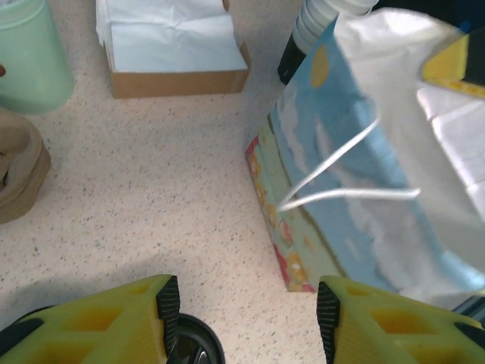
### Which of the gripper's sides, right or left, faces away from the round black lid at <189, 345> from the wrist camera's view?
right

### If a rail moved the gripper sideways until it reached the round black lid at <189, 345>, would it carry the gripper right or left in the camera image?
left

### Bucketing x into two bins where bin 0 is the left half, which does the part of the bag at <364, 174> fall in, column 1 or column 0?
column 1

